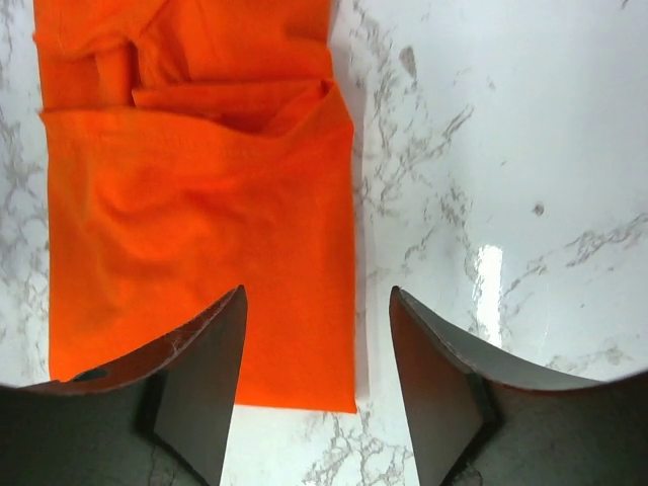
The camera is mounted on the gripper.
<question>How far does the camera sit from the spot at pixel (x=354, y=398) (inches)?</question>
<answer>About 8.2 in.</answer>
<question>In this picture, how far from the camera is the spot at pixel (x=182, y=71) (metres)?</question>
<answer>Roughly 0.206 m from the viewpoint.</answer>
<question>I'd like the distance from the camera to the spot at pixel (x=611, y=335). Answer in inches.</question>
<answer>Close to 7.2 in.</answer>
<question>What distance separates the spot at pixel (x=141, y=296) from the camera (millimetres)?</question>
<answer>219 mm from the camera.</answer>
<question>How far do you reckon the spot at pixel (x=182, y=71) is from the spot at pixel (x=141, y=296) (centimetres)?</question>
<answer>Around 12.4 cm, point to point.</answer>
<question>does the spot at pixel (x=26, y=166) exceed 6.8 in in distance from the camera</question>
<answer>yes</answer>
